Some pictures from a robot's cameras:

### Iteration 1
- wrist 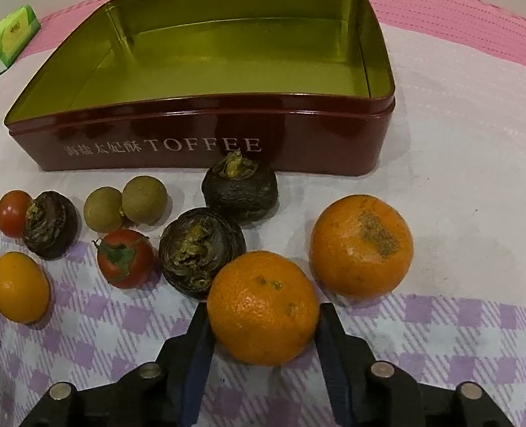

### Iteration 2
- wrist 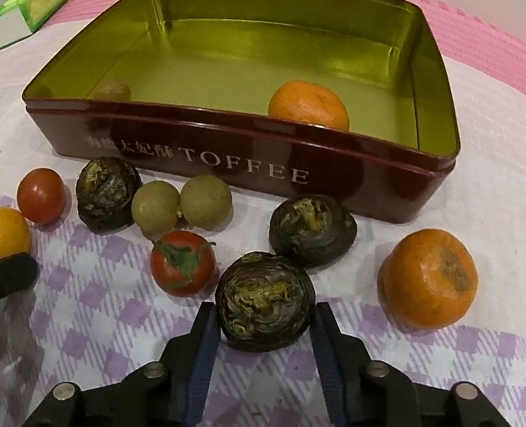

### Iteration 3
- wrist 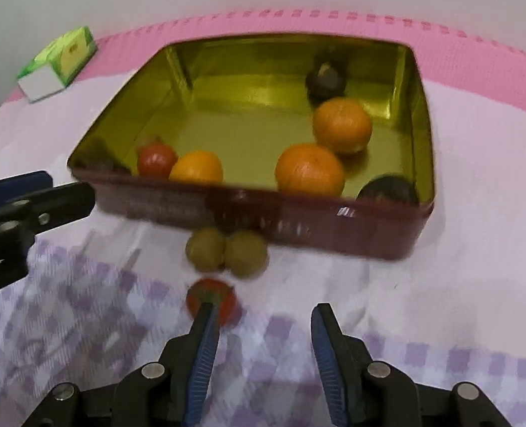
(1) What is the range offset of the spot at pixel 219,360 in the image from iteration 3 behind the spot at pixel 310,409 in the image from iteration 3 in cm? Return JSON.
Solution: {"answer_cm": 2.2}
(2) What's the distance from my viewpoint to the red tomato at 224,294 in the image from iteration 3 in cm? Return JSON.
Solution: {"answer_cm": 15.3}
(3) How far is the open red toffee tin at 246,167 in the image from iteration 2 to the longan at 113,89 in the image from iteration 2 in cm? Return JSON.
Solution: {"answer_cm": 10.8}
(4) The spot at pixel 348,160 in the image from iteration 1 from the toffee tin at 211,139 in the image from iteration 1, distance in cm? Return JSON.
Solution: {"answer_cm": 6.5}
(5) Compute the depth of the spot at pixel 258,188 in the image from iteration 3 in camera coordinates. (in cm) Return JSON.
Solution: {"answer_cm": 14.7}
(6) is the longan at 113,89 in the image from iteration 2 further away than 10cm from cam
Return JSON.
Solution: {"answer": true}
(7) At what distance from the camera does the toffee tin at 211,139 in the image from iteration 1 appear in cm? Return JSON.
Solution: {"answer_cm": 14.0}
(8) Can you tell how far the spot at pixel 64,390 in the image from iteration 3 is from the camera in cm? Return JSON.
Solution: {"answer_cm": 6.1}
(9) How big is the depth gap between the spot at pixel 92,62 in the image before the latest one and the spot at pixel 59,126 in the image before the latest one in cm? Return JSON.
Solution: {"answer_cm": 5.0}
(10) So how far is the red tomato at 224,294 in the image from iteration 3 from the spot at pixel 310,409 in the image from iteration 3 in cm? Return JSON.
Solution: {"answer_cm": 7.5}
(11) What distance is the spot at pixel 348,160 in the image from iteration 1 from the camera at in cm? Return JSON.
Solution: {"answer_cm": 14.3}
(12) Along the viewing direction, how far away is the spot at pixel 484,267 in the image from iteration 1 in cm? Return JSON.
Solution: {"answer_cm": 12.4}
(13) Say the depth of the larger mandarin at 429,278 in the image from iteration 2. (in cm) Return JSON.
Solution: {"answer_cm": 10.3}
